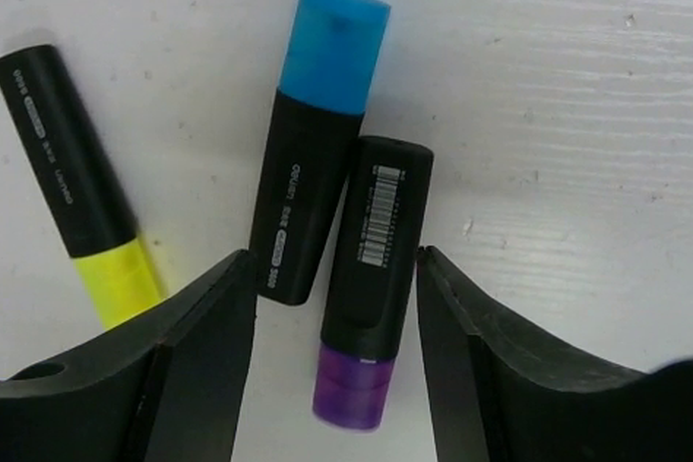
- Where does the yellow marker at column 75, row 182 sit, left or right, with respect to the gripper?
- left
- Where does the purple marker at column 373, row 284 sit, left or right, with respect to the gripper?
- right
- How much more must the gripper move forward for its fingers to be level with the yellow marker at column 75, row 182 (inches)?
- around 1.8 inches
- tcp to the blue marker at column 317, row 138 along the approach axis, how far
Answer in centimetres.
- around 3.8 centimetres
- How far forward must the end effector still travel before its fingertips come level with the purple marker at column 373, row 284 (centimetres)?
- around 1.1 centimetres
